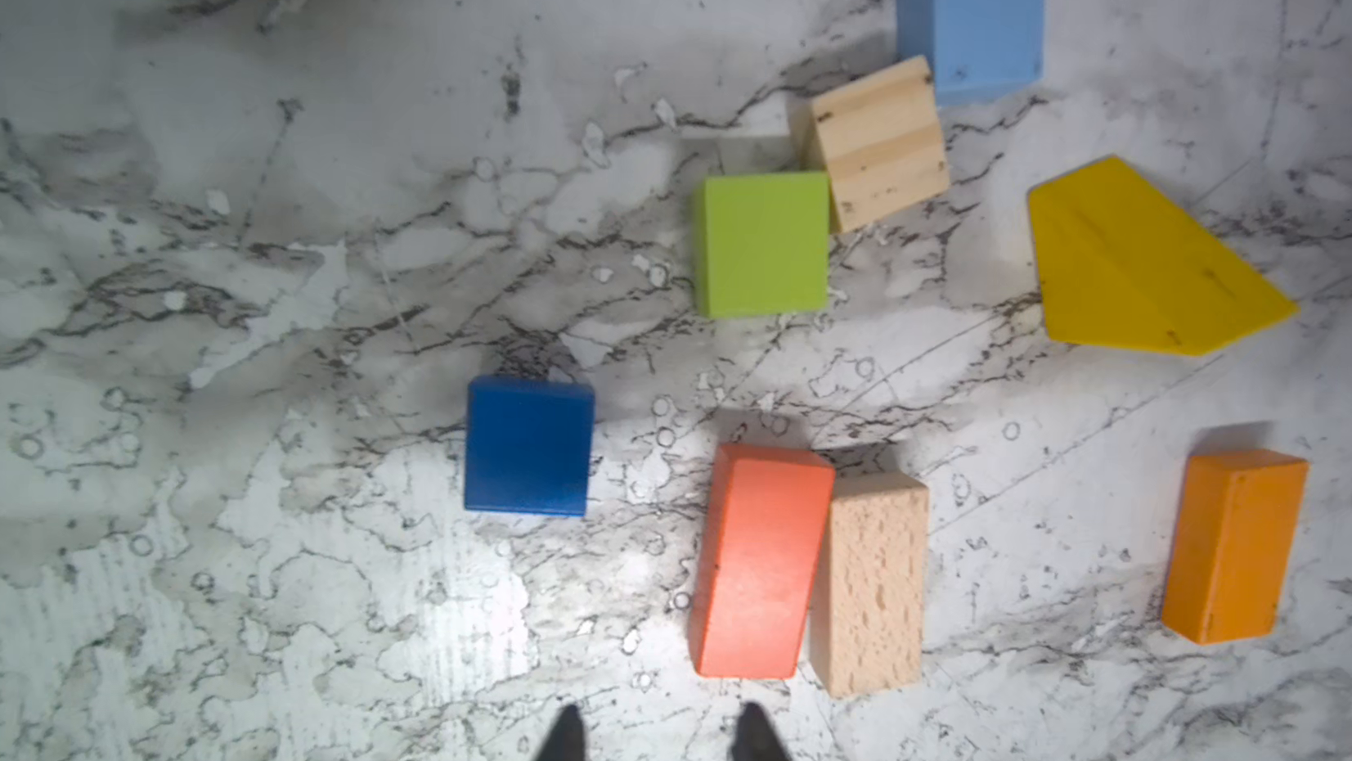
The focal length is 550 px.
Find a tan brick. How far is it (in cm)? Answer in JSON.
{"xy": [873, 583], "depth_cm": 15.6}
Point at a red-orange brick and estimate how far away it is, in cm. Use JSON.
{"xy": [757, 559], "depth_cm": 14.8}
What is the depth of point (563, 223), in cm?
13.6
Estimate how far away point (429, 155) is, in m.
0.13
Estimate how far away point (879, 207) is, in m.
0.13
